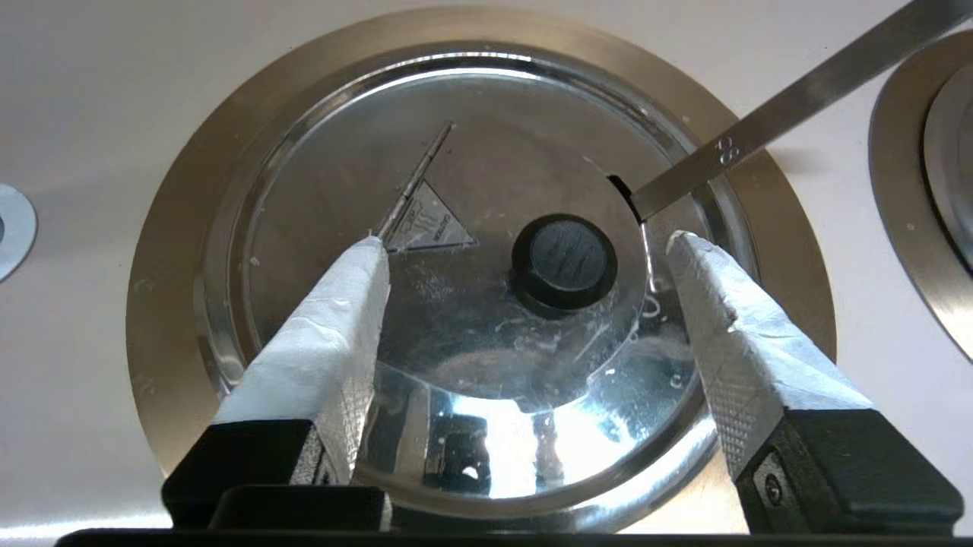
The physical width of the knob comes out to 43 millimeters.
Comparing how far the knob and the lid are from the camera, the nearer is the knob.
